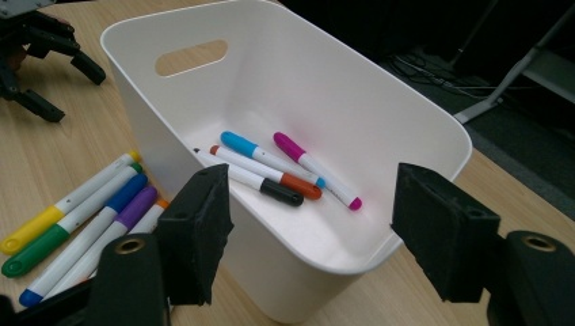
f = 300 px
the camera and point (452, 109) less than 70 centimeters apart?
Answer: No
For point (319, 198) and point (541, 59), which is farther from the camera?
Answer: Point (541, 59) is further away.
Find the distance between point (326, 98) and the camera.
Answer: I'd estimate 31 centimeters.
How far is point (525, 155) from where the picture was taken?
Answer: The camera is 154 centimeters from point (525, 155).
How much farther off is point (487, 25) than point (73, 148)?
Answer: I'd say 143 centimeters.
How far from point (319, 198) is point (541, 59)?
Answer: About 179 centimeters, straight-line.
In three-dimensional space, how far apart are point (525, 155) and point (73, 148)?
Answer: Around 193 centimeters, point to point.
